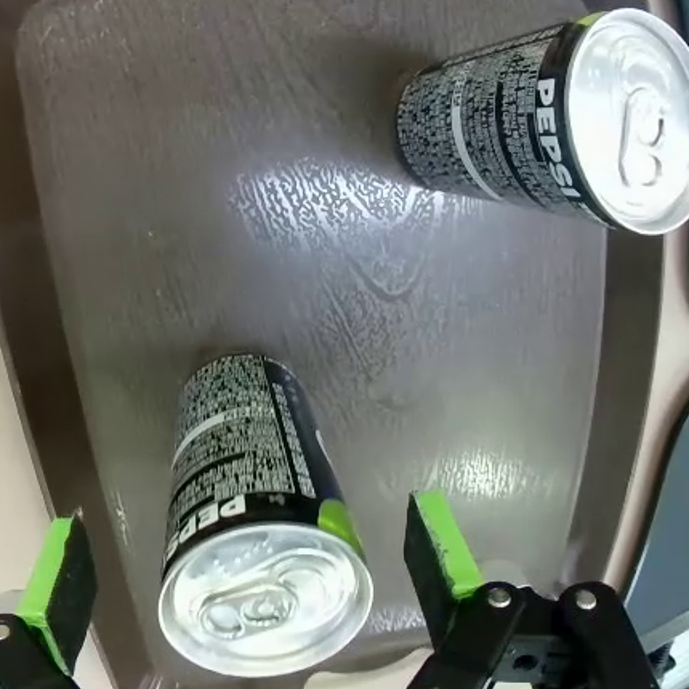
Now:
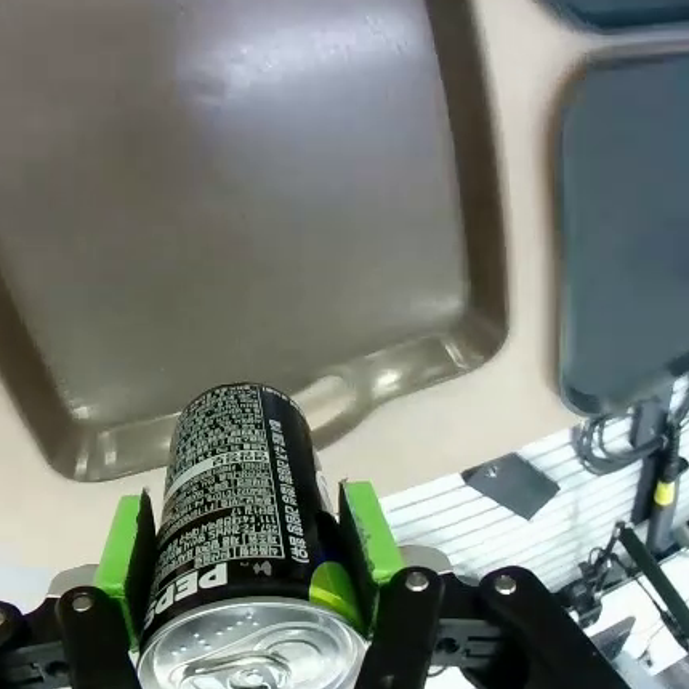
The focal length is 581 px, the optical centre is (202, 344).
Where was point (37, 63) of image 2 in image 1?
[218, 328]
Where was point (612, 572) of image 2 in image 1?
out of view
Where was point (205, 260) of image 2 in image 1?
hidden
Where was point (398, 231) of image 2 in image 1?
[523, 531]
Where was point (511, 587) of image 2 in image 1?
on the gripper
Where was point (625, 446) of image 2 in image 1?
hidden
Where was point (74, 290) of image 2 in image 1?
hidden
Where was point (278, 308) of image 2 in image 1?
[395, 595]
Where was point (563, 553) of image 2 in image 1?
out of view
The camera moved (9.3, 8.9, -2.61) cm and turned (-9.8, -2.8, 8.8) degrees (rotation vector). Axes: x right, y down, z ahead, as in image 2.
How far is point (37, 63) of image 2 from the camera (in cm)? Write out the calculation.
Match in image 1: (218, 328)
Lens distortion: too large to triangulate
Estimated depth ~ 25.0 cm
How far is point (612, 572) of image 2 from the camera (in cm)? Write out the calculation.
Match in image 1: out of view, so can't triangulate
Estimated depth ~ 71.6 cm
